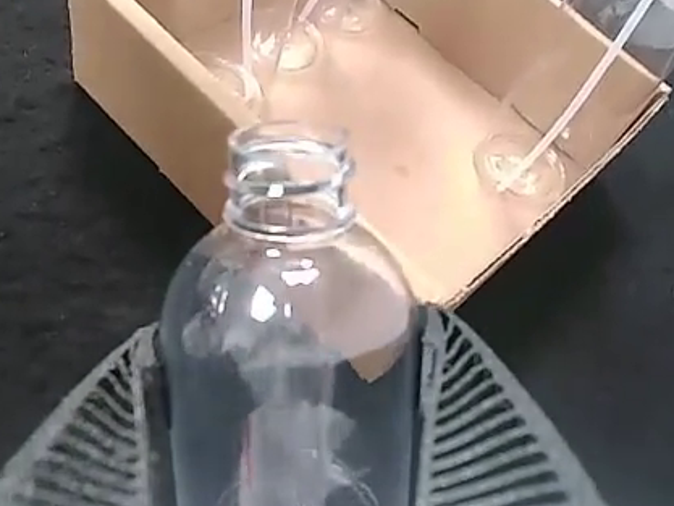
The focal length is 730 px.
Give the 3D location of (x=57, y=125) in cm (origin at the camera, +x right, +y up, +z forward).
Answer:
(-9.1, 4.2, 23.7)

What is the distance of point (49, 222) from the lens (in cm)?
22.0

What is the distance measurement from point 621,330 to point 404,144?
101mm

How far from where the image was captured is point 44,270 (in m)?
0.21

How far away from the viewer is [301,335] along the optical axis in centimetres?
11.1

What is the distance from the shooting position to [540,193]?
0.28m

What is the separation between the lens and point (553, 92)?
25.5cm

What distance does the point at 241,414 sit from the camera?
4.45 inches

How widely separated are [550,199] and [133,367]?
0.21m

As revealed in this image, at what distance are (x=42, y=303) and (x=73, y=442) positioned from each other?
4.85 inches

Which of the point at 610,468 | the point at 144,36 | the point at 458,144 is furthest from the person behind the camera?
the point at 458,144

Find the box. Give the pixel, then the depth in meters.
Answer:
[146, 33], 0.200 meters

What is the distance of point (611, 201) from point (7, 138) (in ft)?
0.72

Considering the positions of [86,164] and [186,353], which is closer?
[186,353]

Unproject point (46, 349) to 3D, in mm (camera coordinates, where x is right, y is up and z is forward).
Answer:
(-79, -26, 202)

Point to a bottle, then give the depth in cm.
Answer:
(291, 349), 11.0 cm

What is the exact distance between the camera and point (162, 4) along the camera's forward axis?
0.815 feet

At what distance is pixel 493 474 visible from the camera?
91mm

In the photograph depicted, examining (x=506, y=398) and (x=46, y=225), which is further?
(x=46, y=225)
